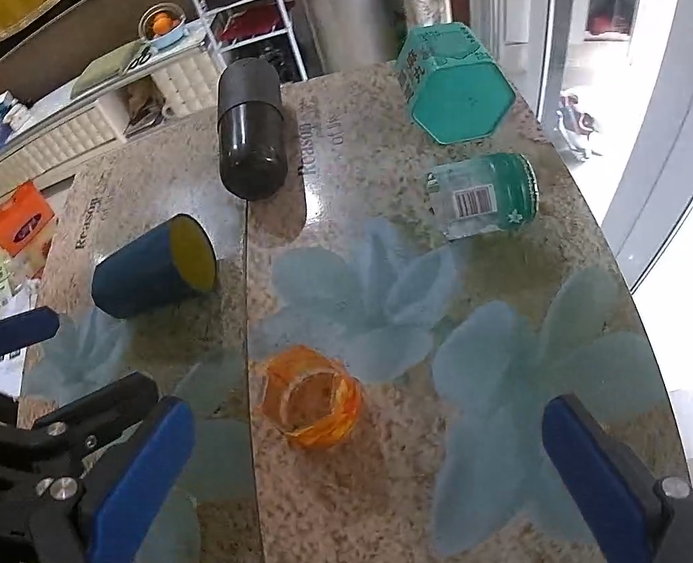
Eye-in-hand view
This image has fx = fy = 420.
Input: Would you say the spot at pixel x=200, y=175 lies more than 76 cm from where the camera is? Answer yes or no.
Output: no
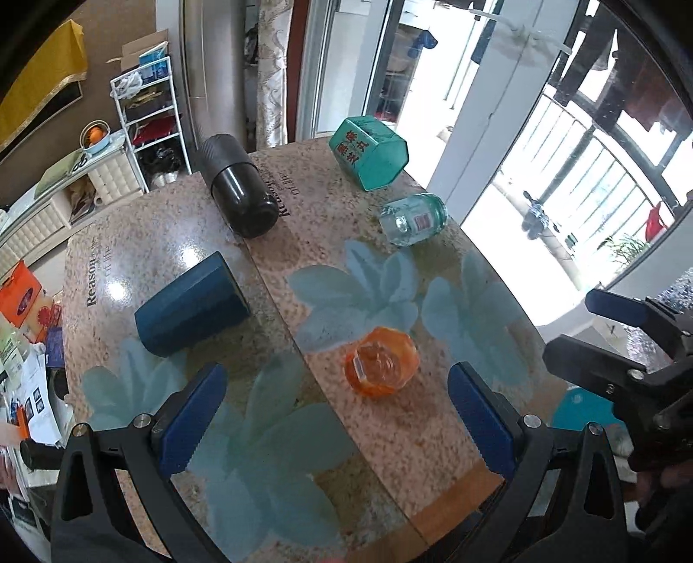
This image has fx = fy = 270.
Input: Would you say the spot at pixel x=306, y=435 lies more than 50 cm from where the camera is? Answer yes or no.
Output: no
